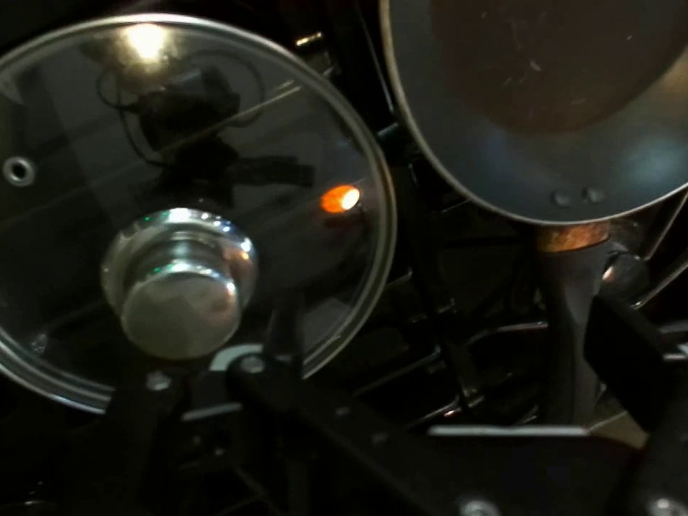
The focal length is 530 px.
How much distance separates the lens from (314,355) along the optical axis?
0.279m

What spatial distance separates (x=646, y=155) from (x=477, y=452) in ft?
0.707

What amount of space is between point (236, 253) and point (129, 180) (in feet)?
0.191

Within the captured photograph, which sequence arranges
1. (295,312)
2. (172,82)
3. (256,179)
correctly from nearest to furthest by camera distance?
(295,312), (172,82), (256,179)

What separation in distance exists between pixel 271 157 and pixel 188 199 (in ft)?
0.136

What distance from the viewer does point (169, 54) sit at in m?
0.196

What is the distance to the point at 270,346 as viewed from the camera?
0.414 feet

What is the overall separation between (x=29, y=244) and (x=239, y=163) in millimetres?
96

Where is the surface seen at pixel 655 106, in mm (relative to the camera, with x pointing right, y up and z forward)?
(149, 72, 251)

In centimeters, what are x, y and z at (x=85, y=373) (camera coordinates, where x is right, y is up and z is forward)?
(-12.8, -5.7, 26.1)

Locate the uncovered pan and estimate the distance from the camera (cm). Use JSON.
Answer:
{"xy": [549, 107], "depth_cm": 24.5}

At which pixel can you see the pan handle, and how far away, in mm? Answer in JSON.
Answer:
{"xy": [566, 314], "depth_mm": 258}

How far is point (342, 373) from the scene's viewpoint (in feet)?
1.084

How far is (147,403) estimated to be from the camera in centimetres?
10.1

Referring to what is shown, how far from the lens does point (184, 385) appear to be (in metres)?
0.107

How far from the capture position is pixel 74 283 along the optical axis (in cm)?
24.0

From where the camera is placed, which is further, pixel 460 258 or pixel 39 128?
pixel 460 258

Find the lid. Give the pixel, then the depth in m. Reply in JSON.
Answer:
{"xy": [169, 190], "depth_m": 0.228}

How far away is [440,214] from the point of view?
0.300 m

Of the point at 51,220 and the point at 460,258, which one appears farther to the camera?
the point at 460,258
